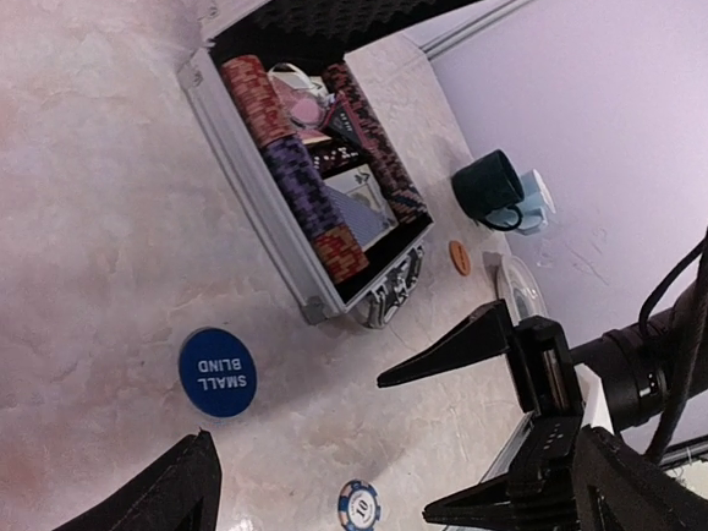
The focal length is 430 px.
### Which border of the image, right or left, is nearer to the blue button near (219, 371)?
left

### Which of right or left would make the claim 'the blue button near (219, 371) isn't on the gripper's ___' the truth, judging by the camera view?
right

